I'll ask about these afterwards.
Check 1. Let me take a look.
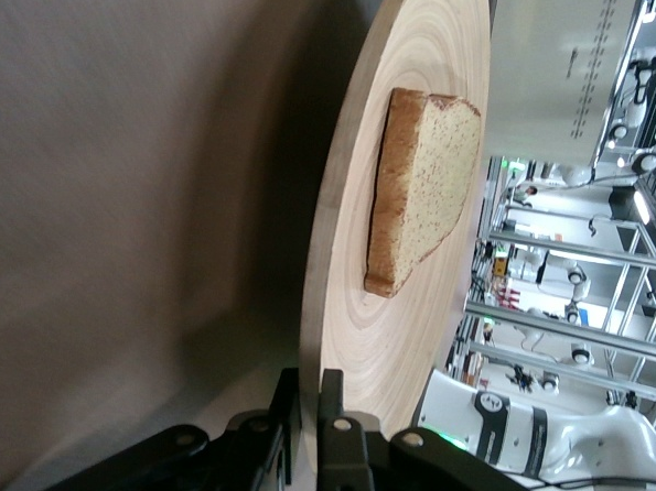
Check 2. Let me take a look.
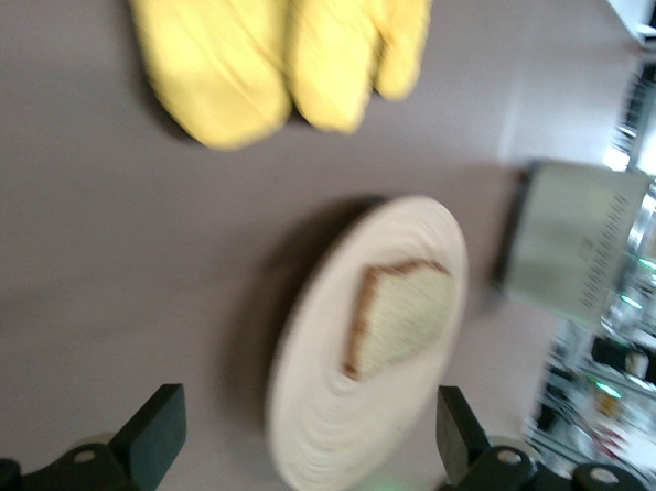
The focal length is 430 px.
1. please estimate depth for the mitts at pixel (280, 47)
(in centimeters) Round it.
Roughly 25 centimetres.
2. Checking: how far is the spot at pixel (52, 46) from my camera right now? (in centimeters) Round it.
Roughly 19 centimetres.
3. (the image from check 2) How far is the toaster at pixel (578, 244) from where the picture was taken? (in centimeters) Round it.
Roughly 64 centimetres.
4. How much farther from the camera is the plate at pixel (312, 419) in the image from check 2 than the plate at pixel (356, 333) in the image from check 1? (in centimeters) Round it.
15 centimetres.
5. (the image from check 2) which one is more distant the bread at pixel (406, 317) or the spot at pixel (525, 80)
The spot at pixel (525, 80).
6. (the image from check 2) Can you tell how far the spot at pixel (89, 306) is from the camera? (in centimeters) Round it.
Roughly 23 centimetres.
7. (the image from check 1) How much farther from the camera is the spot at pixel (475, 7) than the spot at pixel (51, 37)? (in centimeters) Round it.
Roughly 16 centimetres.
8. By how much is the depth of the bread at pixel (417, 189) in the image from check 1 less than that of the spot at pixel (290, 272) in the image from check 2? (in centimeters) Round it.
13 centimetres.
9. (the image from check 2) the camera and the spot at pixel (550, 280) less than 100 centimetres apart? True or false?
True.
